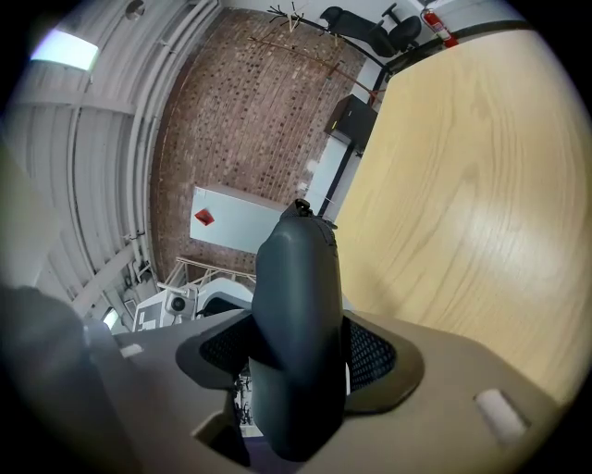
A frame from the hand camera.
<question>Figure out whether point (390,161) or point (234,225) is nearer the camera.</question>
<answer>Point (390,161)</answer>
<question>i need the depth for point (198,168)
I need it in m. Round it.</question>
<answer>About 1.4 m</answer>
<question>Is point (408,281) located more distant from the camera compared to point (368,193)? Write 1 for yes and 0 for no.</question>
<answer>0</answer>
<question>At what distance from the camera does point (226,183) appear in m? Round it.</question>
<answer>About 1.6 m</answer>
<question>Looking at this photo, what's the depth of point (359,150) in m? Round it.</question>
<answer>About 1.4 m</answer>
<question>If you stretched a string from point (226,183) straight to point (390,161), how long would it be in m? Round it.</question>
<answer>About 1.8 m</answer>
